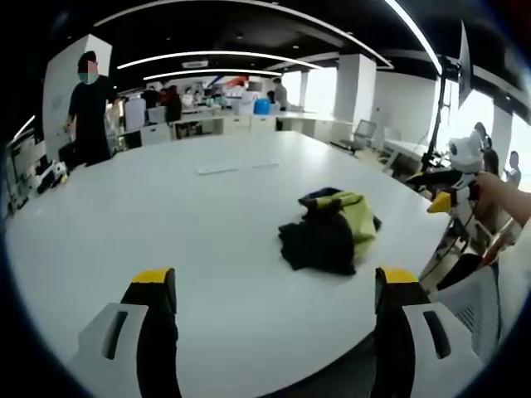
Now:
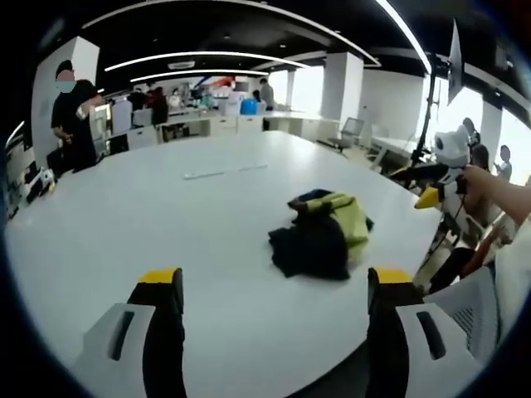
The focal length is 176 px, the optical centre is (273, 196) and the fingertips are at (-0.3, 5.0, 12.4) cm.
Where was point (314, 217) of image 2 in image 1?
[323, 214]
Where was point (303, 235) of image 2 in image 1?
[313, 231]
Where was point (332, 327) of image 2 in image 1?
[336, 320]
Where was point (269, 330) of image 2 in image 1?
[273, 321]
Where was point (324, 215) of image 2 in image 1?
[333, 212]
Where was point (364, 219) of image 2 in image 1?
[372, 217]
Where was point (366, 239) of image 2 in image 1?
[372, 236]
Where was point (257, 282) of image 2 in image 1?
[263, 276]
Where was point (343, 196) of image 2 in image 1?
[351, 194]
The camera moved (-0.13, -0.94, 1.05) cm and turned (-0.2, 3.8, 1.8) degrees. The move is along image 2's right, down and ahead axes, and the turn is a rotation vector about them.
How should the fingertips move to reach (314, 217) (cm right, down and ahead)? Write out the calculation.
In image 1: (323, 214)
Lens distortion: small
With the camera's turn undone = (323, 214) rotated by (0.2, -3.8, -1.8) degrees = (311, 212)
Parallax in y = 212 − 217 = -5 px, too small to triangulate
Depth by eye ≈ 31.7 cm
Right of the camera = (x − centre x) × depth ÷ focal length = (314 − 273) × 31.7 ÷ 176 = 7.4 cm
Down from the camera = (y − centre y) × depth ÷ focal length = (217 − 196) × 31.7 ÷ 176 = 3.8 cm
From the fingertips = (right, down, depth) − fingertips = (7.4, 3.8, 31.7) − (-0.3, 5.0, 12.4) = (7.7, -1.2, 19.3) cm
Would the fingertips close on that exact spot? no
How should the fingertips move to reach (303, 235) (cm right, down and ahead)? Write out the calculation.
In image 1: (313, 231)
Lens distortion: small
With the camera's turn undone = (313, 231) rotated by (0.2, -3.8, -1.8) degrees = (302, 229)
Parallax in y = 229 − 235 = -6 px, too small to triangulate
Depth by eye ≈ 30.0 cm
Right of the camera ≈ 5.3 cm
Down from the camera ≈ 6.8 cm
From the fingertips = (right, down, depth) − fingertips = (5.3, 6.8, 30.0) − (-0.3, 5.0, 12.4) = (5.6, 1.8, 17.6) cm
Would the fingertips close on that exact spot? no
